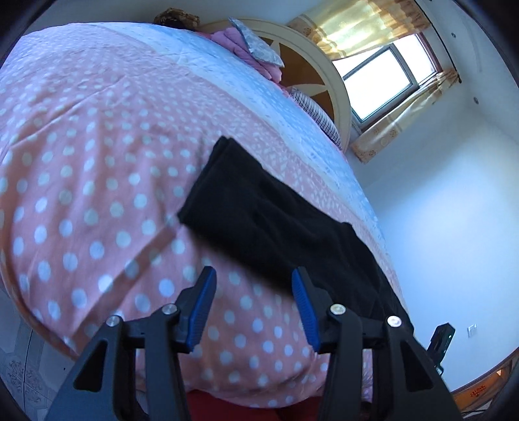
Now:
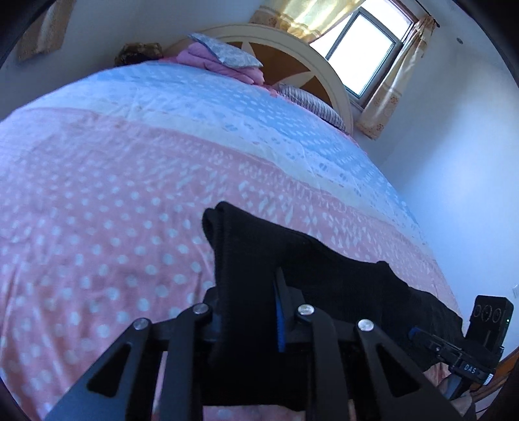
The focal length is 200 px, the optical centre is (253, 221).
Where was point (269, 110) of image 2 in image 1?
[280, 104]
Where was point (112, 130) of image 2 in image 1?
[168, 64]
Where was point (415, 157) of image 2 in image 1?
[397, 189]
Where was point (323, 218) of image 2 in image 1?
[307, 181]
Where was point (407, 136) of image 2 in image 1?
[395, 169]
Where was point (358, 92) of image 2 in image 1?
[362, 117]
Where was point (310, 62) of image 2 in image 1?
[327, 78]
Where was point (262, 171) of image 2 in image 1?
[269, 133]
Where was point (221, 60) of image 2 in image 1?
[250, 50]
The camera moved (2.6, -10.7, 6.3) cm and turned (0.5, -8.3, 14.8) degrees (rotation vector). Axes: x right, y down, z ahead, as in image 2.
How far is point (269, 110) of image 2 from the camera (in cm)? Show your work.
Same point in image 1: (280, 104)
Lens distortion: too large to triangulate
Depth by eye ≈ 69.2 cm
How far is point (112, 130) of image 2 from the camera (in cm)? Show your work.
Same point in image 1: (168, 64)
Lens distortion: too large to triangulate
Depth by eye ≈ 22.7 cm
